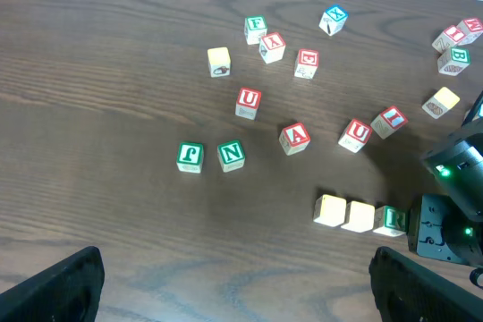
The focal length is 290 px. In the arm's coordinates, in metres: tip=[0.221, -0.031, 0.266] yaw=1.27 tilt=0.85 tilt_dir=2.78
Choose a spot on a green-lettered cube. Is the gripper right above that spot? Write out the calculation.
Green-lettered cube: pixel (391, 219)
Spot straight below the gripper: (217, 277)
Error right in the picture ≈ 0.210 m
Error up in the picture ≈ 0.066 m
Picture right, in the arm's axes = (cos(yaw), sin(yaw)) = (cos(1.27), sin(1.27)) = (0.296, 0.955)
Picture up, in the arm's axes = (-sin(yaw), cos(yaw)) = (-0.955, 0.296)
Move = error right × picture right + error up × picture up = 0.210 × (0.296, 0.955) + 0.066 × (-0.955, 0.296) = (-0.001, 0.220) m
Goal = tip + move = (0.221, -0.031) + (-0.001, 0.220) = (0.220, 0.189) m
Length of the move = √((-0.001)² + 0.220²) = 0.220 m
Lined up (within 0.02 m)? 0.220 ≥ 0.02, so no
